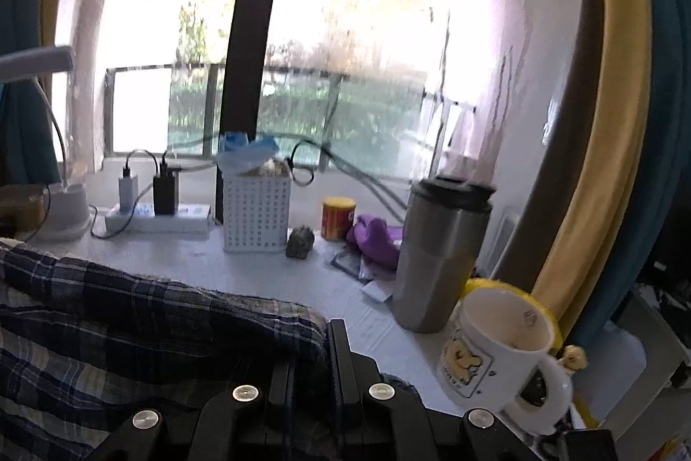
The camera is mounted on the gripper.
Carrying the white basket @ (255,203) to the white mug @ (486,319) means a horizontal move to the right in the frame.
In this shot, the vertical image direction of the white mug @ (486,319) with respect to the white basket @ (255,203) is down.
toward the white mug @ (486,319), the camera-relative depth direction for the white basket @ (255,203): closer
